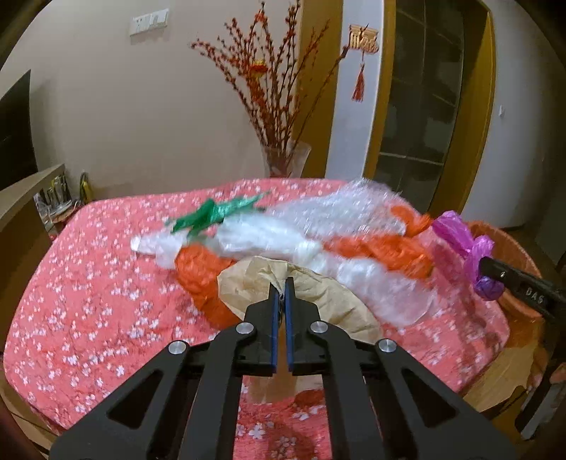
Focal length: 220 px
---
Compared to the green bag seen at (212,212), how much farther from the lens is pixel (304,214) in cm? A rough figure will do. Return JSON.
{"estimate_cm": 6}
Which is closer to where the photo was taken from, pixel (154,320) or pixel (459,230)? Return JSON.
{"estimate": "pixel (154,320)"}
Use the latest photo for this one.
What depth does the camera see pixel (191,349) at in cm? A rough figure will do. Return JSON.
{"estimate_cm": 7}
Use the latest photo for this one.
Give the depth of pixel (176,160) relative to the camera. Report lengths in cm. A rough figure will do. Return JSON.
{"estimate_cm": 80}
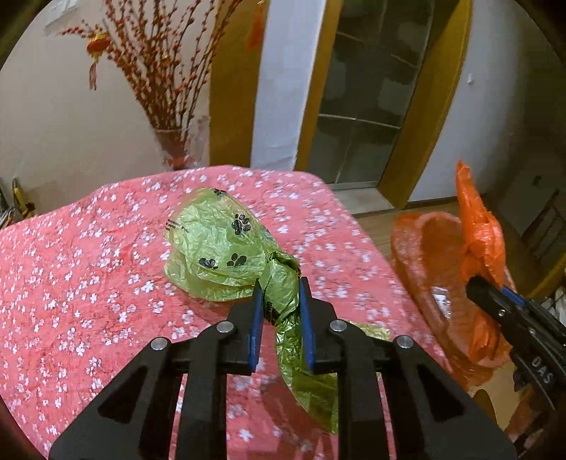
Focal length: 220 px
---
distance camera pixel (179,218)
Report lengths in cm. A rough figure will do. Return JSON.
{"estimate_cm": 16}
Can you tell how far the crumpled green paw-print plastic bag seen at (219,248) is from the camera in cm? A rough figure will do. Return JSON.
{"estimate_cm": 14}
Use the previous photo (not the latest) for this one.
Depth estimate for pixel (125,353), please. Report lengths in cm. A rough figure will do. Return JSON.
{"estimate_cm": 13}
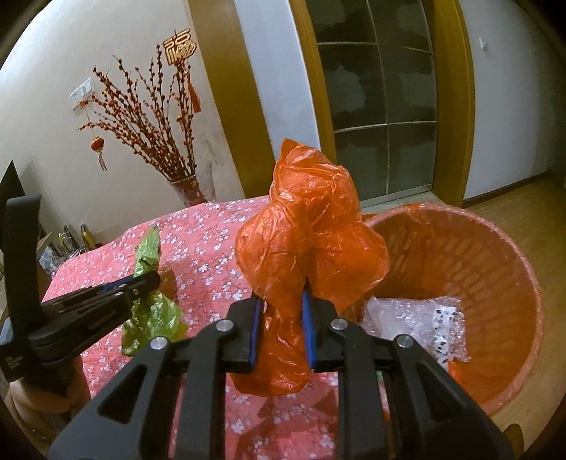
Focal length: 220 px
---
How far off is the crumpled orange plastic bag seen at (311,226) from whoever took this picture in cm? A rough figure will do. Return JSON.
{"estimate_cm": 12}
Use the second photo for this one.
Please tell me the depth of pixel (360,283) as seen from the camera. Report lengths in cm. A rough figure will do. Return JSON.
{"estimate_cm": 21}
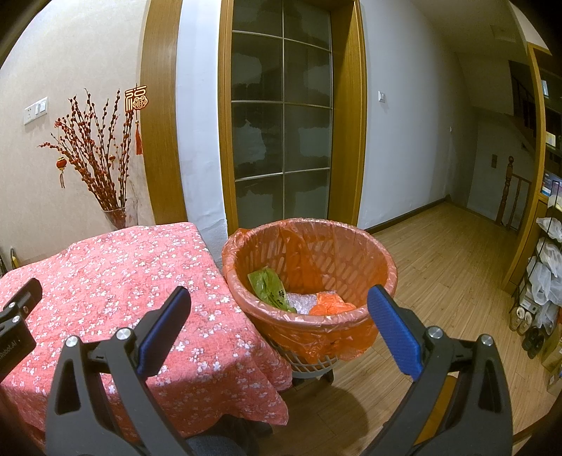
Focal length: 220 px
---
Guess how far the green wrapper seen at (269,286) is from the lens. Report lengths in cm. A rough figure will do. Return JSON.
{"estimate_cm": 41}
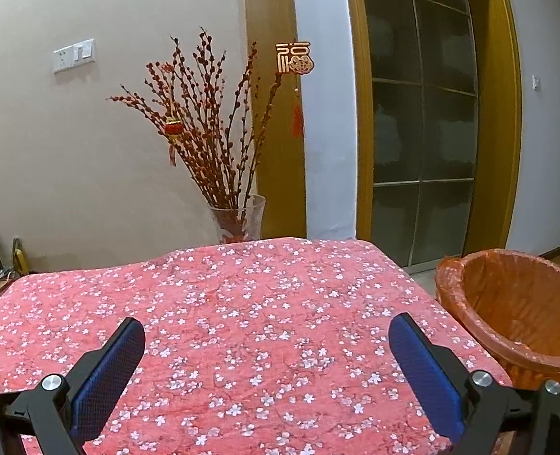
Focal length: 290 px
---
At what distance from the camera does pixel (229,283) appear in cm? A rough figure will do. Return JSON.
{"estimate_cm": 41}
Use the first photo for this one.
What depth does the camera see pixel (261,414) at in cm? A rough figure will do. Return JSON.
{"estimate_cm": 11}
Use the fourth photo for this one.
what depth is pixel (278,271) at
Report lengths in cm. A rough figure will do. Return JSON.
{"estimate_cm": 48}
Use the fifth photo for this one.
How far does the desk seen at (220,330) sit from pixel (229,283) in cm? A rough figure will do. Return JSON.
{"estimate_cm": 10}
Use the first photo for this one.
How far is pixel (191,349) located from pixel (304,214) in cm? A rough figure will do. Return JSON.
{"estimate_cm": 23}
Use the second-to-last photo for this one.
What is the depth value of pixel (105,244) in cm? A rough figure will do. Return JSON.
{"estimate_cm": 37}
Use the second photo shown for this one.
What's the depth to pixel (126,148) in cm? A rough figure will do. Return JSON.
{"estimate_cm": 62}
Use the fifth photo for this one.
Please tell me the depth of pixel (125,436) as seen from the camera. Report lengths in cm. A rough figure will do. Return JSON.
{"estimate_cm": 17}
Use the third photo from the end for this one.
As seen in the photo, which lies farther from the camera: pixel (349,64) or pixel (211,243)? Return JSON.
{"estimate": "pixel (349,64)"}
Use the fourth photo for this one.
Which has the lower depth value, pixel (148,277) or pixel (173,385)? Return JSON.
{"estimate": "pixel (173,385)"}
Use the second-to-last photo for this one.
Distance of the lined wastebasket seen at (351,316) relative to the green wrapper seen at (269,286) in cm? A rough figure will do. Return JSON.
{"estimate_cm": 21}
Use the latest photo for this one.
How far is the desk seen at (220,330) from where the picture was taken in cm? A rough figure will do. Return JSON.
{"estimate_cm": 31}
